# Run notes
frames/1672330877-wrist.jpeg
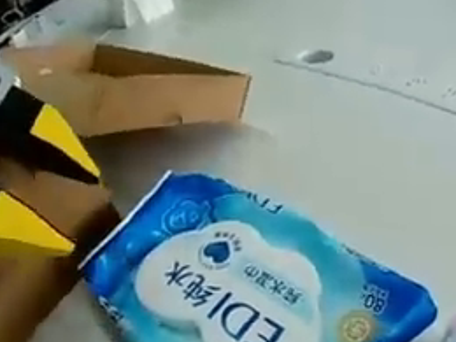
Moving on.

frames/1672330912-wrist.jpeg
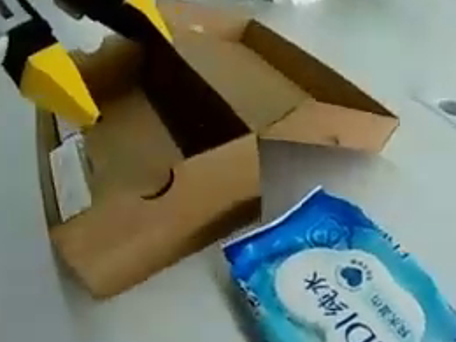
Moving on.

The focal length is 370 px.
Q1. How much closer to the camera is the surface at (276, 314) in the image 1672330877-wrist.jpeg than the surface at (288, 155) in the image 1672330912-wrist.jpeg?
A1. 208mm

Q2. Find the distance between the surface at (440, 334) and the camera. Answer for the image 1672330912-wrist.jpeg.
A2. around 180mm

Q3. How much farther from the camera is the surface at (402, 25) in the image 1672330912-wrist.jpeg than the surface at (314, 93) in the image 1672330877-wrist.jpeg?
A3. 262mm

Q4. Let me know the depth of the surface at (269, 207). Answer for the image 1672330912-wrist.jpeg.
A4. around 320mm

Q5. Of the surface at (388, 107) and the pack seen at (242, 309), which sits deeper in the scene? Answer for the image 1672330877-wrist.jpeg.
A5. the surface at (388, 107)

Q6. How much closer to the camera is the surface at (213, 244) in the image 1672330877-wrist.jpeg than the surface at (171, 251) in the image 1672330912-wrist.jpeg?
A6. 77mm

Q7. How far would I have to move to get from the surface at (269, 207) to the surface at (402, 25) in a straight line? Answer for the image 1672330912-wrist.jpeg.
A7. around 535mm

